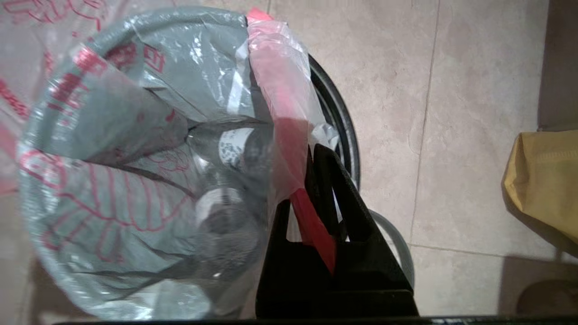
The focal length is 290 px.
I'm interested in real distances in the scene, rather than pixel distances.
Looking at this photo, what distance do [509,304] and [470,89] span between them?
1.292 feet

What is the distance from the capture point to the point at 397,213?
1.658 ft

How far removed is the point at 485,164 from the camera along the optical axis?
514 millimetres

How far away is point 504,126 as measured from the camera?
1.686 feet

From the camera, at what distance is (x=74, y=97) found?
7.92 inches

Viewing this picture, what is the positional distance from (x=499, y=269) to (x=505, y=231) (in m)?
0.068

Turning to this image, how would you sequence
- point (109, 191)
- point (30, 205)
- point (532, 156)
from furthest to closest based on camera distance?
point (532, 156)
point (109, 191)
point (30, 205)

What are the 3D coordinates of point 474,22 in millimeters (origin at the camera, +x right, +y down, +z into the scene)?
(325, -250, 505)

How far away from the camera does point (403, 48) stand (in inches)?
19.60

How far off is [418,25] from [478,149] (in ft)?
0.797

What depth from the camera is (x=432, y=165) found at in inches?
20.06

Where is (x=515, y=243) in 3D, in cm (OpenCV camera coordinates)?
(40.8, 14.4, 52.0)

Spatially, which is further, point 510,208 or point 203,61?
point 510,208

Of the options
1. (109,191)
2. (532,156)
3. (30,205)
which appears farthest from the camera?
(532,156)

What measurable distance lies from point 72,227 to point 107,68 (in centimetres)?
11.5

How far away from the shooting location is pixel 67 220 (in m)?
0.201

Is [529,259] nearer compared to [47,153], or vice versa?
[47,153]

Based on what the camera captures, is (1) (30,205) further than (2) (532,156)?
No

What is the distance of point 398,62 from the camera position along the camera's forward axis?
0.498 m

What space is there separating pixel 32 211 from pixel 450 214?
1.838 feet

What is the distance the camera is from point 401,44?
0.497 meters

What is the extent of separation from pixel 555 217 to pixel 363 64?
0.383 meters

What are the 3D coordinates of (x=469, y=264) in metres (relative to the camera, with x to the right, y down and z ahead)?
(0.321, 0.180, 0.514)
